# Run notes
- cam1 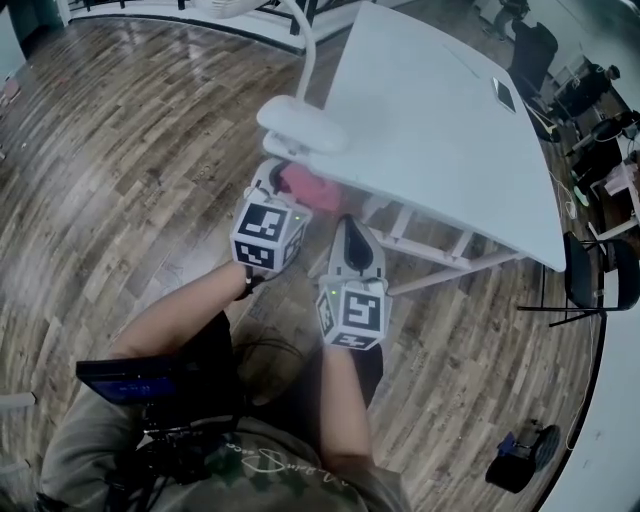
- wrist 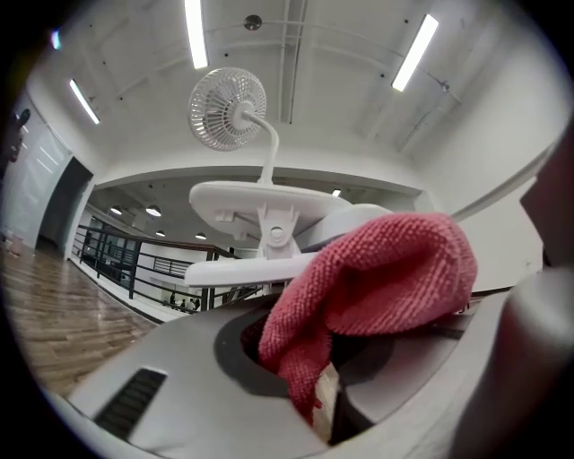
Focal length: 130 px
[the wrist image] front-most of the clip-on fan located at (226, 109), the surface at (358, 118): the clip-on fan located at (226, 109)
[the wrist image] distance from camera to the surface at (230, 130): 0.6 ft
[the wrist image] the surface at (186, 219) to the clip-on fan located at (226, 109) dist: 24.0 ft
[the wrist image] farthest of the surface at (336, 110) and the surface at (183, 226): the surface at (183, 226)
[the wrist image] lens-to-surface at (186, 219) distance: 17.3 ft
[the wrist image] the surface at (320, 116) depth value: 7.1 ft
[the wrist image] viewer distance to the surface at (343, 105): 6.3 ft
